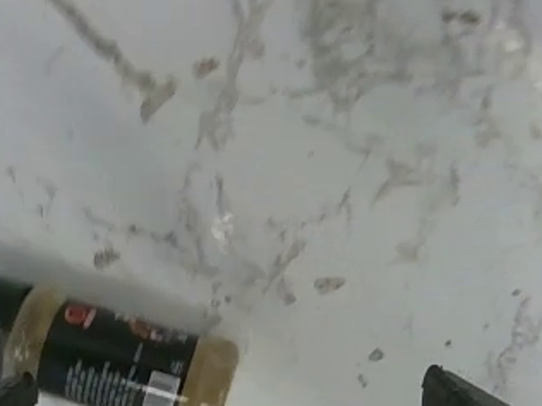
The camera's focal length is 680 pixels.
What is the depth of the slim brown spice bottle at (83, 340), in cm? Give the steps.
Actual size ≈ 3.4 cm
Opposite edges: (66, 398), (94, 305)
Size in pixels = √((94 − 66)² + (398 − 305)²) = 97 px
Distance from the camera = focal length × actual size ÷ size in pixels = 680 × 3.4 ÷ 97 = 23.8 cm
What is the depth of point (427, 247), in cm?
24.6
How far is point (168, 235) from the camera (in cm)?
25.4
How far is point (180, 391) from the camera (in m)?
0.231
